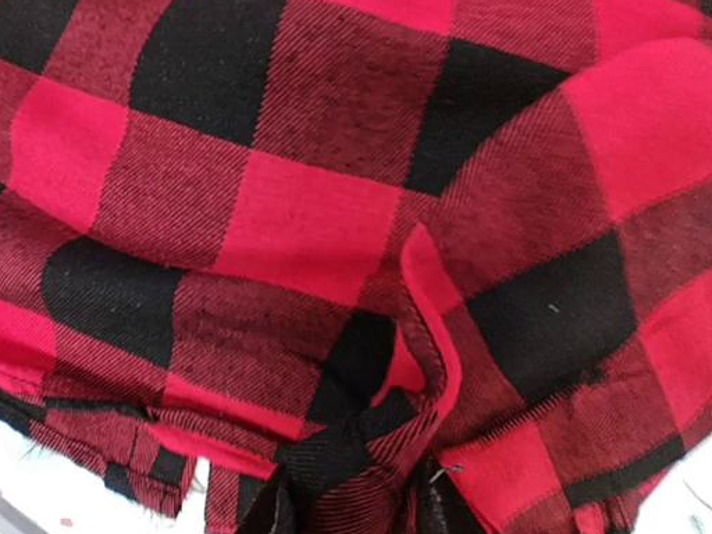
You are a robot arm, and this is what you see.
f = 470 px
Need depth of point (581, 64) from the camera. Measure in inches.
4.2 inches

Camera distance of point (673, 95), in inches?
4.0 inches

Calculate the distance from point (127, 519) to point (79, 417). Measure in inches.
1.6 inches

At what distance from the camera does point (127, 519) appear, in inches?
5.4 inches

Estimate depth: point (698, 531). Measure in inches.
5.0 inches

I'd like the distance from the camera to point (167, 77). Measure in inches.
4.5 inches

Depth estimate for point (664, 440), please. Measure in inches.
4.4 inches

